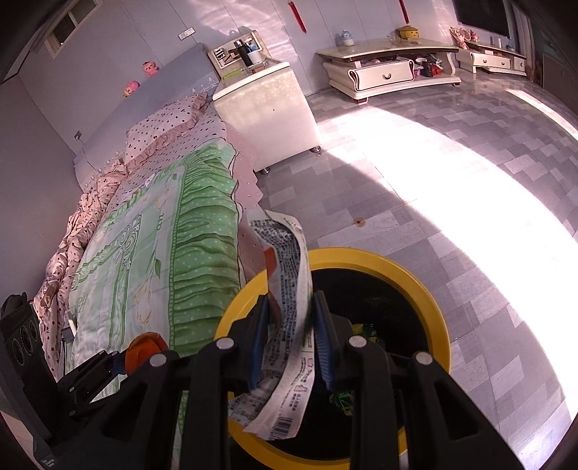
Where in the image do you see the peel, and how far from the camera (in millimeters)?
(144, 349), 140 millimeters

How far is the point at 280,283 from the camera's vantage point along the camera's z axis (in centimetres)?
11.6

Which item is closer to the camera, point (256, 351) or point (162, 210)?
point (256, 351)

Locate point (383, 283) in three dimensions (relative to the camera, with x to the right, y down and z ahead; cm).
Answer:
(10.8, 4.2, 23.6)

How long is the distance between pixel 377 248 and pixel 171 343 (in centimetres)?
76.6

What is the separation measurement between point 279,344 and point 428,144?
4.567ft

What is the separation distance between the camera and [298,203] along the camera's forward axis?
112.1 centimetres

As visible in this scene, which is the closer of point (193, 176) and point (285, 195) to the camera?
point (193, 176)

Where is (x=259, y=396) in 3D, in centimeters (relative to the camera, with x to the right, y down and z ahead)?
(-1.3, 6.8, 8.4)

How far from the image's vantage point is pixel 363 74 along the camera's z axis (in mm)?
1277

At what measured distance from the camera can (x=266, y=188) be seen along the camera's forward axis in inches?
50.52

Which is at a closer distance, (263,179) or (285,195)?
(285,195)

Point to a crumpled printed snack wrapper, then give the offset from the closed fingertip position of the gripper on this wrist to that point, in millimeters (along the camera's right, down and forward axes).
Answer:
[289, 274], offset (-1, -22, -16)

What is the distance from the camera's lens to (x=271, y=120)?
107.2 centimetres

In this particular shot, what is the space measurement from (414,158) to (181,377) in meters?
1.285

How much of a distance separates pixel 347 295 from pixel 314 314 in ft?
0.689

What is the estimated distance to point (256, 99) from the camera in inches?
38.33

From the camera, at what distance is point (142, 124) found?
135.6 centimetres

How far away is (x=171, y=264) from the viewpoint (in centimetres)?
41.5
